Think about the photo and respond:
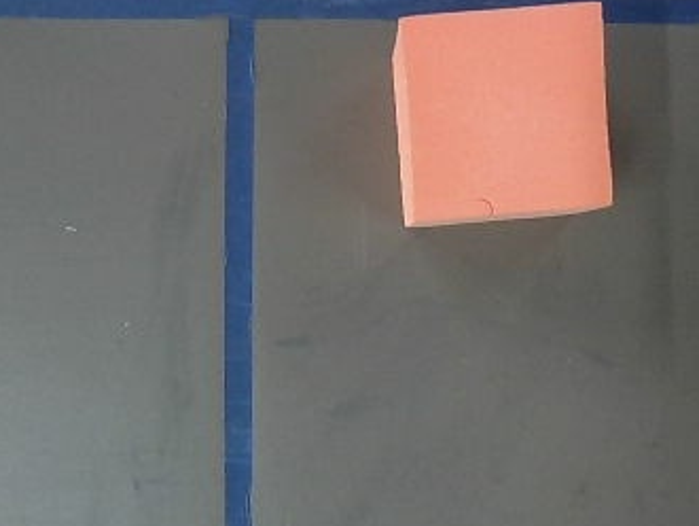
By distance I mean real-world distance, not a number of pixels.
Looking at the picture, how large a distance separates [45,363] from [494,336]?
16.1cm

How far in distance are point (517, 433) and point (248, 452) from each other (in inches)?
3.85

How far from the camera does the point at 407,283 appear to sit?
0.35 meters

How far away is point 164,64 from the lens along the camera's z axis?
35.5 cm

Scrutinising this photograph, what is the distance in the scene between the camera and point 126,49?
0.35 m

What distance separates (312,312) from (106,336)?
7.4cm

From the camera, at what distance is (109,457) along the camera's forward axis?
356 mm

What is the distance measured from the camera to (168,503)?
356 mm

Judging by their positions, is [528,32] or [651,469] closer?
[528,32]

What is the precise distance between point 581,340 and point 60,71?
0.21 meters

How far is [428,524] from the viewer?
35.3 cm

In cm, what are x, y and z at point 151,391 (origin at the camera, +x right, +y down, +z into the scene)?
(-7.1, 4.6, 35.6)

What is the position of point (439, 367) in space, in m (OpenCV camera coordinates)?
(0.033, 0.038, 0.353)

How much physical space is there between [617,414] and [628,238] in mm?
64

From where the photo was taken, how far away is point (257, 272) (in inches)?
13.96

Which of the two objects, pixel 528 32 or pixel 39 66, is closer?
pixel 528 32

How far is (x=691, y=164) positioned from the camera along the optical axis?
350 mm

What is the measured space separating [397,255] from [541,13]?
0.10m

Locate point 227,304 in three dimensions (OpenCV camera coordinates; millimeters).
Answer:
(-43, 15, 355)

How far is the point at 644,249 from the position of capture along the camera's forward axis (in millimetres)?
350

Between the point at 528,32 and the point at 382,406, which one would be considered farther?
the point at 382,406
